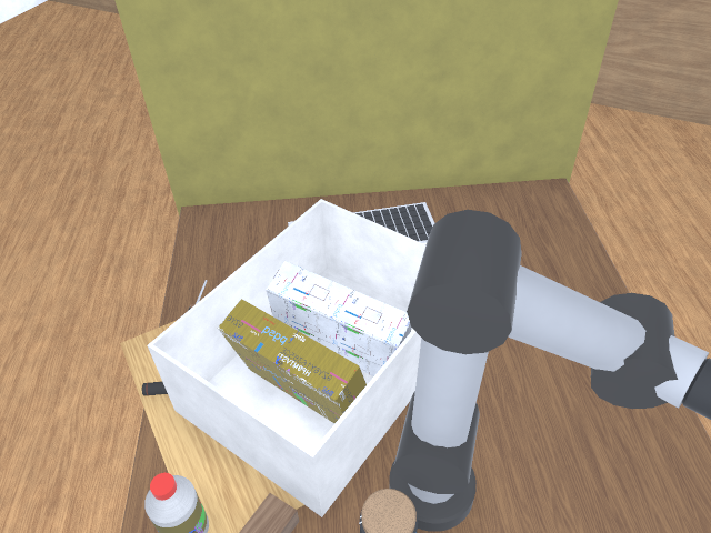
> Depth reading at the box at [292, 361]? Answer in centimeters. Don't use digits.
Eighty-six centimetres
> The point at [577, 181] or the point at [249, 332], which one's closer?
The point at [249, 332]
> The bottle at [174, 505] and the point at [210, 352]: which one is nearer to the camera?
The bottle at [174, 505]
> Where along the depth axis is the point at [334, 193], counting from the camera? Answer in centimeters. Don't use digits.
One hundred thirty-seven centimetres
